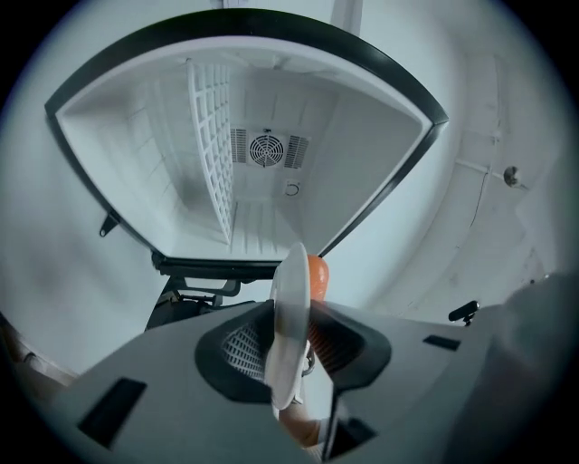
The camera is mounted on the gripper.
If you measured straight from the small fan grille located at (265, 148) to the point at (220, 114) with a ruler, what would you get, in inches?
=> The straight-line distance between the small fan grille located at (265, 148) and the point at (220, 114) is 5.2 inches.
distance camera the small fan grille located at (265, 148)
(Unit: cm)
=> The estimated depth of the small fan grille located at (265, 148) from the camera is 29.3 centimetres.
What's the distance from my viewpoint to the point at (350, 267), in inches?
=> The camera is separated from the point at (350, 267) by 49.2 inches.
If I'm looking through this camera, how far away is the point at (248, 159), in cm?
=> From where the picture was taken, the point at (248, 159) is about 31.5 centimetres away.
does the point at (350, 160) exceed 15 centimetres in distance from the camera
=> yes
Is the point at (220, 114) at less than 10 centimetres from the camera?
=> no
